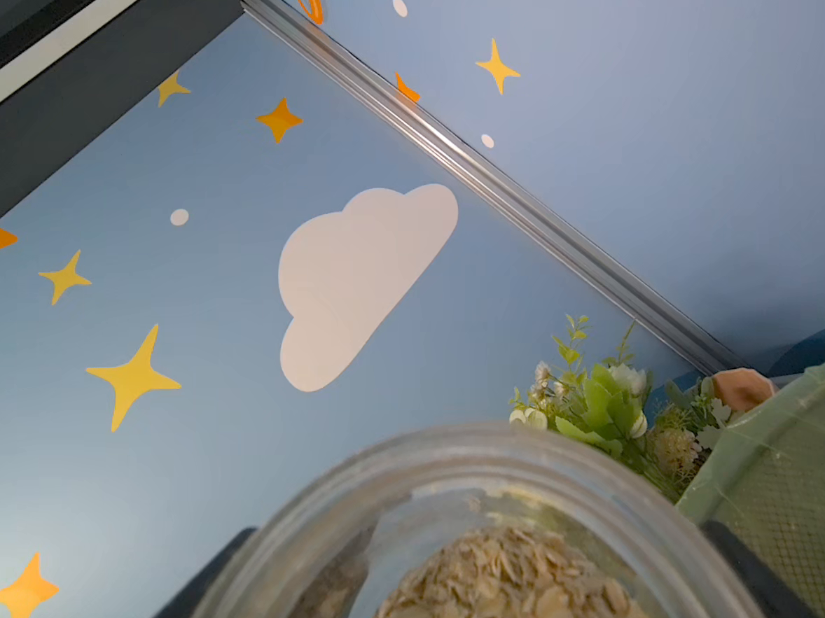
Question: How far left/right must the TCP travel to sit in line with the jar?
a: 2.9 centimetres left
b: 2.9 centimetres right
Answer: a

